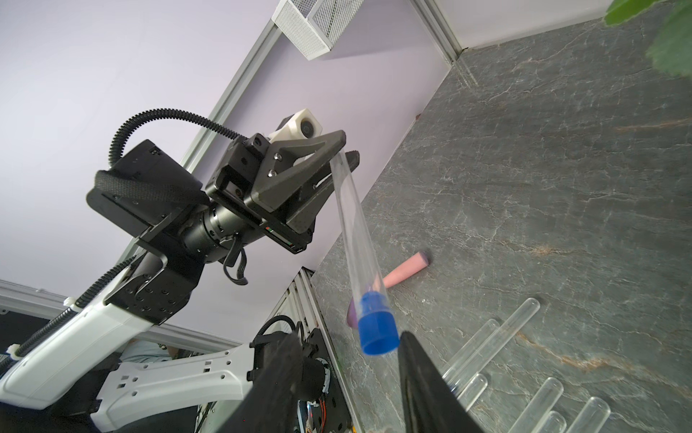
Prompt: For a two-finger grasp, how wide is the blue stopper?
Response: A grasp on the blue stopper requires a jaw opening of about 1.4 centimetres.

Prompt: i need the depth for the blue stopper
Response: The blue stopper has a depth from the camera of 8.8 centimetres.

